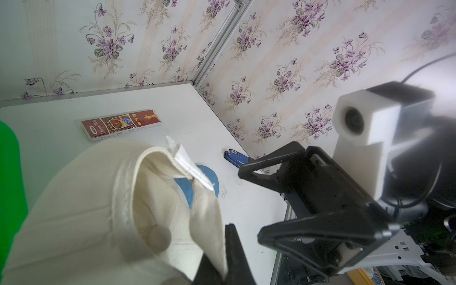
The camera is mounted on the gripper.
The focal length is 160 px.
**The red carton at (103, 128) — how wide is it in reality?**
5.5 centimeters

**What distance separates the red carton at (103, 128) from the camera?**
38.9 centimeters

